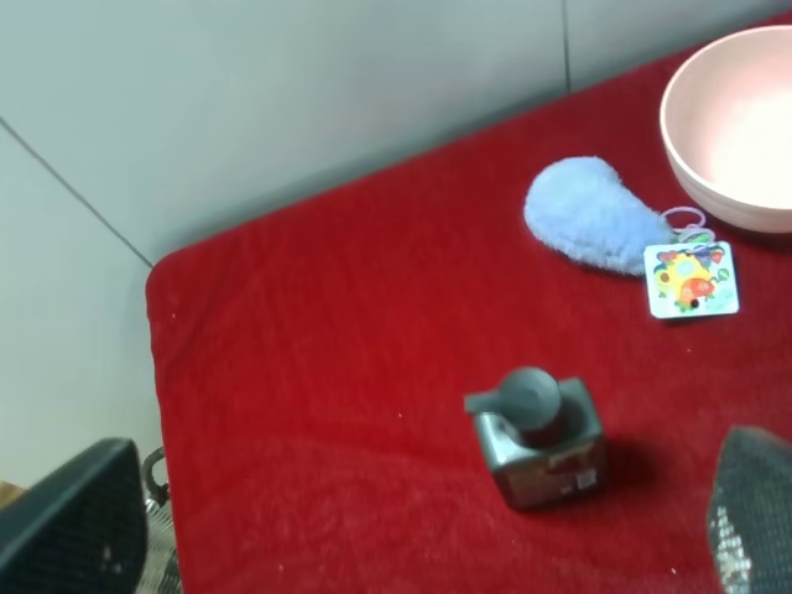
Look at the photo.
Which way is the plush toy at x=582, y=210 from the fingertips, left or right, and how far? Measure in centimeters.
Right 11.7 cm

